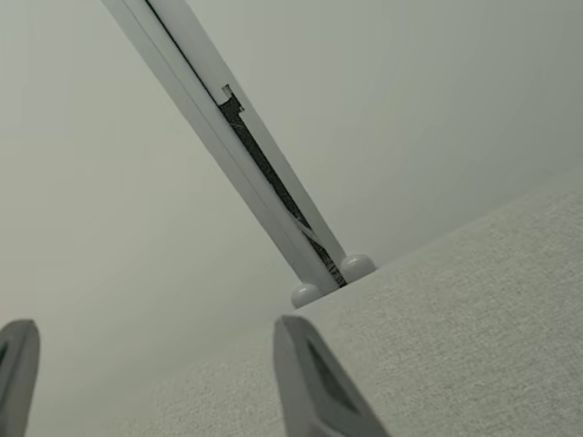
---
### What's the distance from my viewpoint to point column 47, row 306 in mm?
718

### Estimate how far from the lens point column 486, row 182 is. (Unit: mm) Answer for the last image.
702

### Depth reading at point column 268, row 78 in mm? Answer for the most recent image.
637

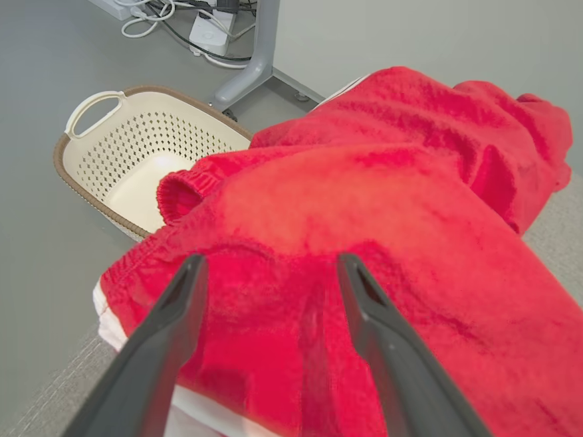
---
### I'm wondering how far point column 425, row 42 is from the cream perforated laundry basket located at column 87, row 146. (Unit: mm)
522

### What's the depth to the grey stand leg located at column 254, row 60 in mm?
652

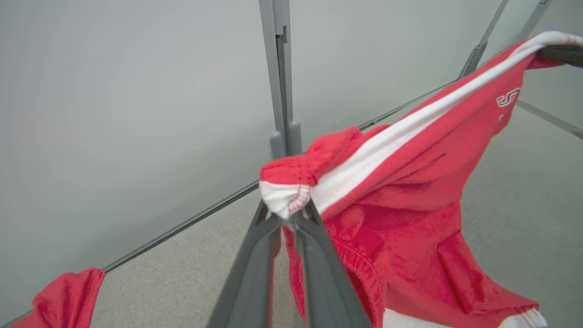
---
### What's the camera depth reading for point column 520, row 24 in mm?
862

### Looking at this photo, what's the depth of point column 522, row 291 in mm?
269

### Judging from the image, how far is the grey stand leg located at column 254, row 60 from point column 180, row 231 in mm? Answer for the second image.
608

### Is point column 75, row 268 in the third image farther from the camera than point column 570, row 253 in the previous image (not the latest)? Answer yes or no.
Yes

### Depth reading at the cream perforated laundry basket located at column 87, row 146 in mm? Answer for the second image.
467

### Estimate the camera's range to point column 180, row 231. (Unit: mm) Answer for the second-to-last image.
138

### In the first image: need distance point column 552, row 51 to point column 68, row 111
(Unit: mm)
495

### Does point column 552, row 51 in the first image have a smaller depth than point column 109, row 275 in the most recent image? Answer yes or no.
No

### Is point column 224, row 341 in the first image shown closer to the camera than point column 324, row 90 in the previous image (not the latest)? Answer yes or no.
No

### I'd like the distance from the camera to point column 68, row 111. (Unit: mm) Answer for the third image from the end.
623

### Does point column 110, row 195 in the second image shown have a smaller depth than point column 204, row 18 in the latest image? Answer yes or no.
No

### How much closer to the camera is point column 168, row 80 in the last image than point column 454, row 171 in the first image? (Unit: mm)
318

